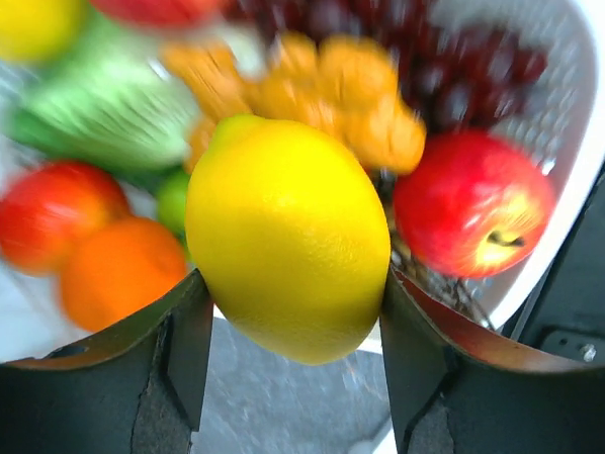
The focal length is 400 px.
which is deeper the lemon at column 288, row 243 or point column 148, row 338 Answer: the lemon at column 288, row 243
Estimate the camera's range to point column 457, row 84. Roughly is fine. Answer: 20 centimeters
Has point column 22, row 220 got more than 57 centimeters of space between it and the camera? (yes/no) Answer: no
Seen from the camera, which is farther off, point column 311, row 347 or point column 239, row 105? Answer: point column 239, row 105
How distant is point column 311, row 347 from the lemon at column 288, row 243? Roughly is fine. Answer: 5 centimeters
What's the range from the camera to point column 452, row 225? Roughly is fine. Answer: 19 centimeters
What's the camera's distance to point column 551, row 49? Roughly is fine. Answer: 20 centimeters
